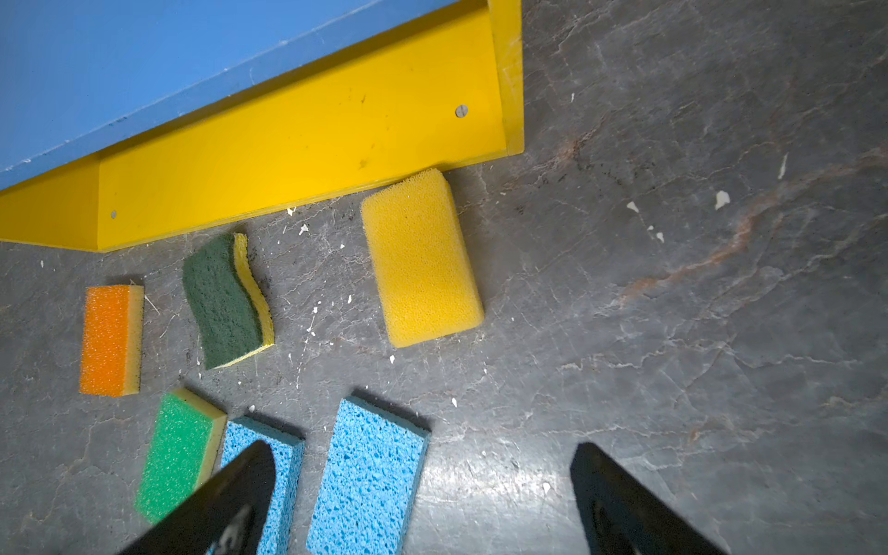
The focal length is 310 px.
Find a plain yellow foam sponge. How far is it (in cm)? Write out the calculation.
Position in the image: (430, 297)
Edges: (398, 183), (439, 337)
Size in pixels = √((439 - 398)² + (337 - 183)²) = 159 px
Real size ≈ 11.2 cm
Depth = focal length · real size / size in pixels = 310 · 11.2 / 159 = 21.8 cm
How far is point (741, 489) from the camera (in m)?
0.181
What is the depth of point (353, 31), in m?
0.123
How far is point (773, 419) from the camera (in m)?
0.179
